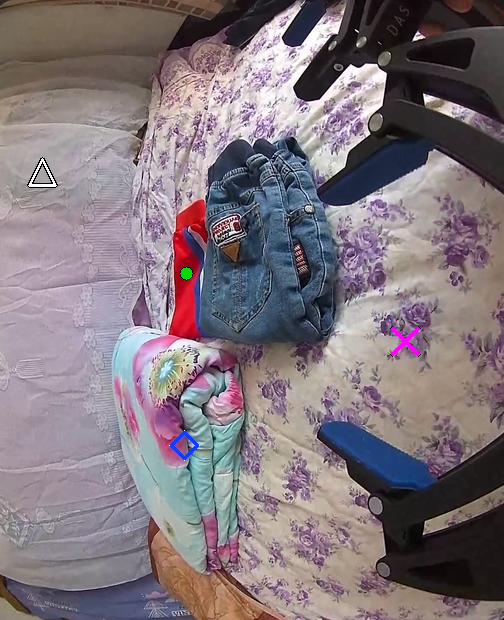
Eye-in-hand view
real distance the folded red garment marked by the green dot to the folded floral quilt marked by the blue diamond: 305 mm
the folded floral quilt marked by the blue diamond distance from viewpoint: 305 mm
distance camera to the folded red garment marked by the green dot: 484 mm
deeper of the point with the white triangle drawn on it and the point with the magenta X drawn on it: the point with the white triangle drawn on it
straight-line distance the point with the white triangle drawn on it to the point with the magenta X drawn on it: 823 mm
